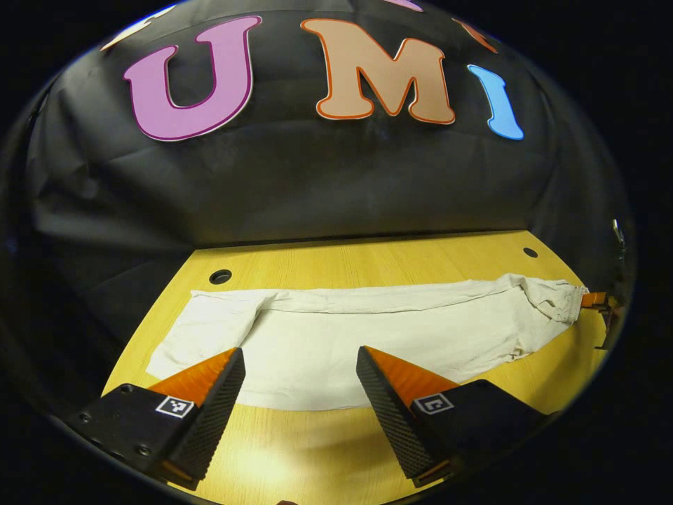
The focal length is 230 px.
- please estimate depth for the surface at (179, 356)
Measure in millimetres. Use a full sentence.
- Seen from the camera, the surface at (179, 356) lies at a depth of 247 mm.
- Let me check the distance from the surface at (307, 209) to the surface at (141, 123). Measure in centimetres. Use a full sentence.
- Measured point to point, the surface at (307, 209) and the surface at (141, 123) are 41.1 cm apart.
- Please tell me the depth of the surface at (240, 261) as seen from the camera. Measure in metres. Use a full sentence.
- In this image, the depth of the surface at (240, 261) is roughly 0.486 m.
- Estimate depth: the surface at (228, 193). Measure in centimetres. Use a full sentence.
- From where the picture was taken, the surface at (228, 193) is about 40.3 cm away.
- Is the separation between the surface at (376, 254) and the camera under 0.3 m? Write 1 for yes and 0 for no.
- 0
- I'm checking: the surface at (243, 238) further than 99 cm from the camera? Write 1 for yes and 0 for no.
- 0
